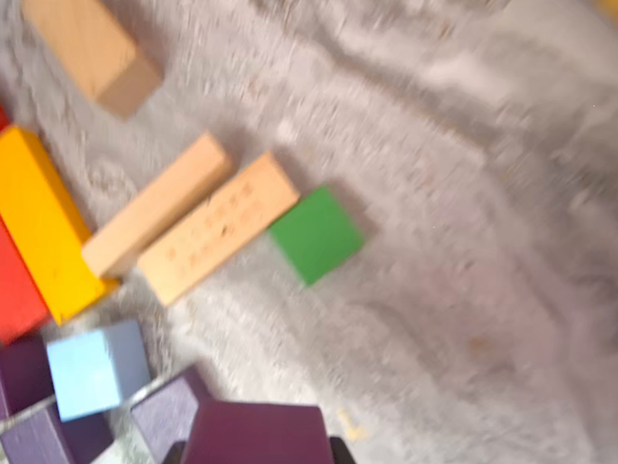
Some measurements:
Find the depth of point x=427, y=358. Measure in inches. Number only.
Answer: 7.1
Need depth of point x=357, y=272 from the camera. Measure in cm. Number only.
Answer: 18.3
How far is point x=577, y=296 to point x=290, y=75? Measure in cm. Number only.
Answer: 14.9
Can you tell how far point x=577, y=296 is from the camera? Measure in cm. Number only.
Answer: 18.0
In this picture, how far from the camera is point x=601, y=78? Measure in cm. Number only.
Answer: 18.5
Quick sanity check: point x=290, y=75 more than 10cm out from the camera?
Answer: yes
